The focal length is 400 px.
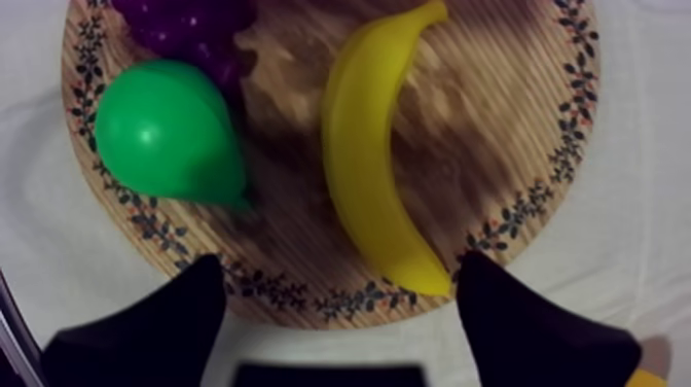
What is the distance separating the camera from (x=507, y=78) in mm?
197

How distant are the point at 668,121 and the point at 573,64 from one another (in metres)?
0.101

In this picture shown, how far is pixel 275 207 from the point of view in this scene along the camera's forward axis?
0.690ft

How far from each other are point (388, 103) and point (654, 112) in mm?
191

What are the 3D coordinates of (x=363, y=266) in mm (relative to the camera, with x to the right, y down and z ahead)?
(4, 39, 217)

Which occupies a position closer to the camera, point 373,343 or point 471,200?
point 471,200

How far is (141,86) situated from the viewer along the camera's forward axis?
5.44 inches

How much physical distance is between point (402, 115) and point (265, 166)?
76 mm

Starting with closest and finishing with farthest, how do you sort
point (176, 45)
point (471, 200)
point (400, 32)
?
point (176, 45) → point (400, 32) → point (471, 200)

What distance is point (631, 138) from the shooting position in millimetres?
214

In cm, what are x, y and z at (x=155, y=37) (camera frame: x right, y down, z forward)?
(-8.5, -6.6, 14.4)

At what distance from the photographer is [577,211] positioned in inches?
8.87

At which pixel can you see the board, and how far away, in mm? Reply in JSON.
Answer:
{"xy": [514, 124], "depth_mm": 202}

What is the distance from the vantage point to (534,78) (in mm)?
196

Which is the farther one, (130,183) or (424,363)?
(424,363)

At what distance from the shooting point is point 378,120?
0.563 feet

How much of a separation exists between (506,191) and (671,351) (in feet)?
0.933

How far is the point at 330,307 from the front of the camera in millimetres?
220
